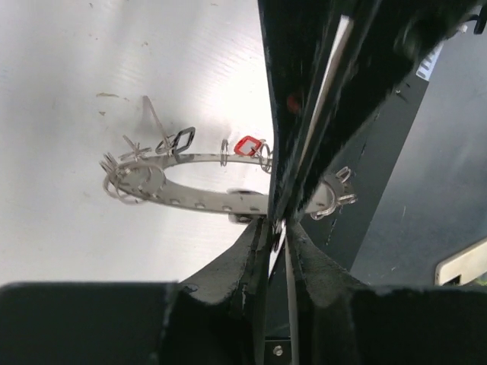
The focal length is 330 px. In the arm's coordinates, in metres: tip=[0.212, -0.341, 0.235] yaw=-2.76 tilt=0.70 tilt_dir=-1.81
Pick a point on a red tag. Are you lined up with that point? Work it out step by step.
Red tag: at (246, 148)
Going straight down, the gripper lands at: (186, 143)
Gap right in the image ≈ 0.063 m
Gap up in the image ≈ -0.011 m
Image right, in the arm's axes = (cos(yaw), sin(yaw)) = (cos(-2.76), sin(-2.76)) = (-0.928, -0.372)
Image up, in the arm's axes = (-sin(yaw), cos(yaw)) = (0.372, -0.928)
Move = gap right × image right + gap up × image up = 0.063 × (-0.928, -0.372) + (-0.011) × (0.372, -0.928) = (-0.063, -0.013) m
New position = tip + move = (0.212, -0.341) + (-0.063, -0.013) = (0.149, -0.354) m
Distance to move = √((-0.063)² + (-0.013)²) = 0.064 m
Lined up (within 0.02 m)? 0.064 ≥ 0.02, so no
